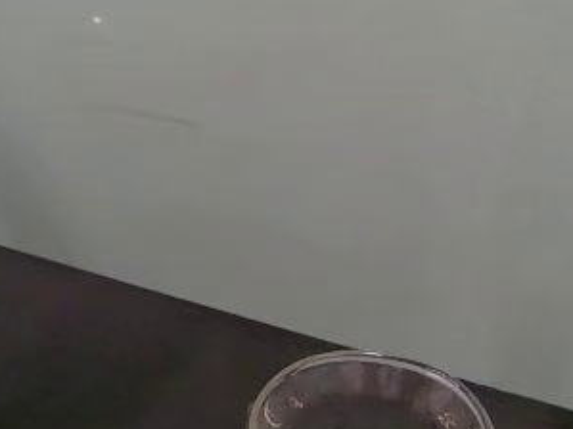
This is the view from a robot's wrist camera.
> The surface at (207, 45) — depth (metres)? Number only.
0.664
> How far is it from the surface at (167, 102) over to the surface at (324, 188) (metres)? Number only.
0.169
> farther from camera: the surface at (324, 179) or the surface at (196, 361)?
surface at (324, 179)
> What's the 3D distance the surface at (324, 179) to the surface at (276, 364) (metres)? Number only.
0.314
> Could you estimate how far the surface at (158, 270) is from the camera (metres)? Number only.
0.820
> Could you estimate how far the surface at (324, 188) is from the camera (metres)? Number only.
0.690
